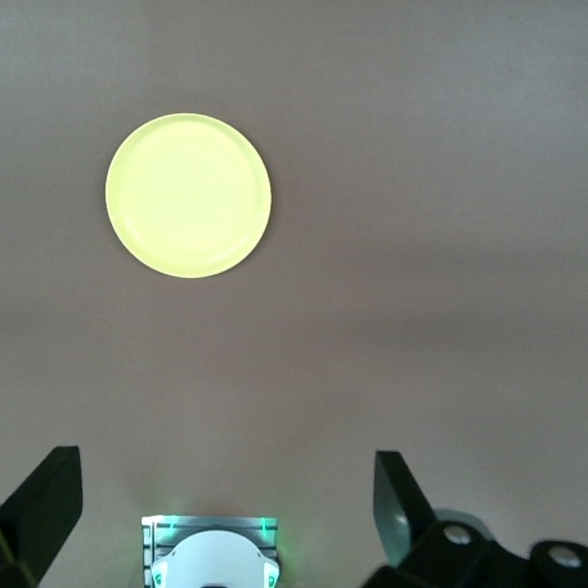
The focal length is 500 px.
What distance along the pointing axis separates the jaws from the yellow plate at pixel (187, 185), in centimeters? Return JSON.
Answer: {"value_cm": 42.2}
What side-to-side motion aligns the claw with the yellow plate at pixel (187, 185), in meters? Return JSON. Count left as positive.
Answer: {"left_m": 0.075}
